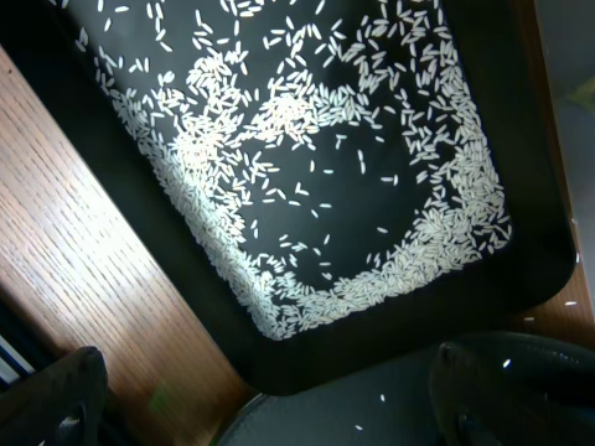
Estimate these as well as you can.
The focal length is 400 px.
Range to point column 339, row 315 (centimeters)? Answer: 25.8 centimeters
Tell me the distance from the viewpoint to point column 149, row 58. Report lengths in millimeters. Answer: 192 millimeters
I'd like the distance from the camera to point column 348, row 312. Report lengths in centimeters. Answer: 25.8 centimeters
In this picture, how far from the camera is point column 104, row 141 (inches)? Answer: 7.8 inches
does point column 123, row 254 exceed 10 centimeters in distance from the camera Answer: Yes
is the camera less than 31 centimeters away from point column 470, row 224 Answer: Yes
